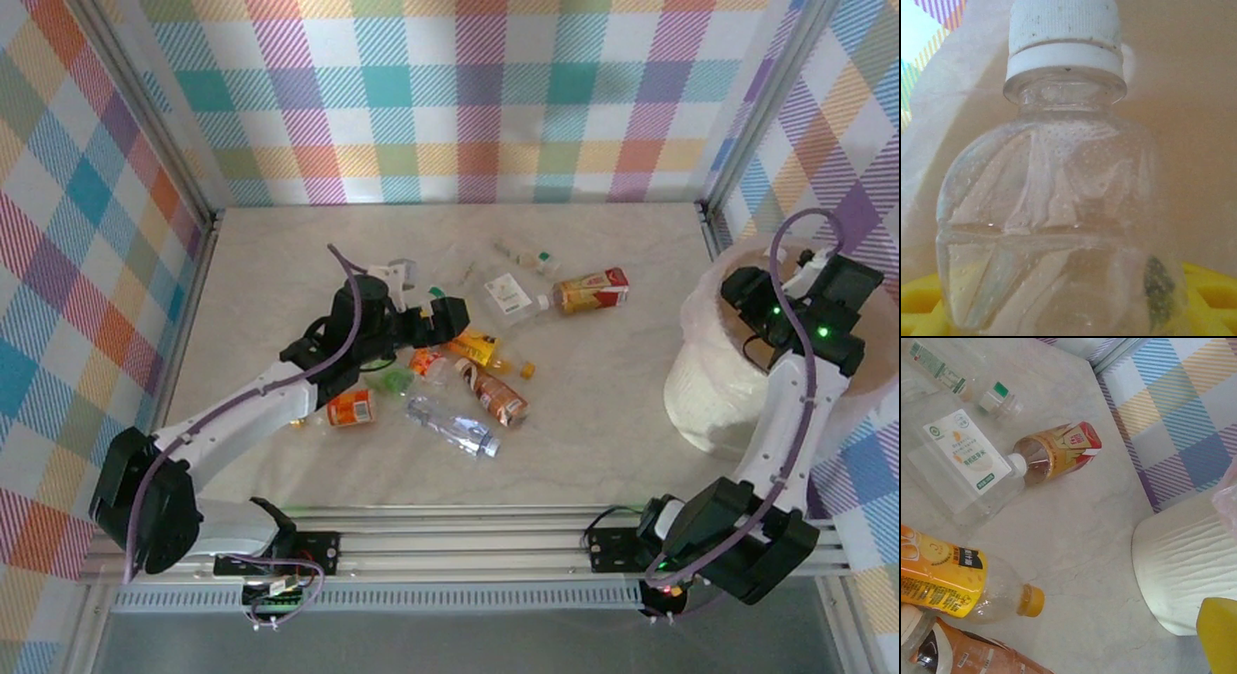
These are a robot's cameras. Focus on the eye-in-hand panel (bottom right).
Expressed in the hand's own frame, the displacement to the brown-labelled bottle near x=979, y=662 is five centimetres left, fifteen centimetres down and nine centimetres forward.
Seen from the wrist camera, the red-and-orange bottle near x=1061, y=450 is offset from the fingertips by three centimetres right.
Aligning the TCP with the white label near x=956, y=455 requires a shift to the left.
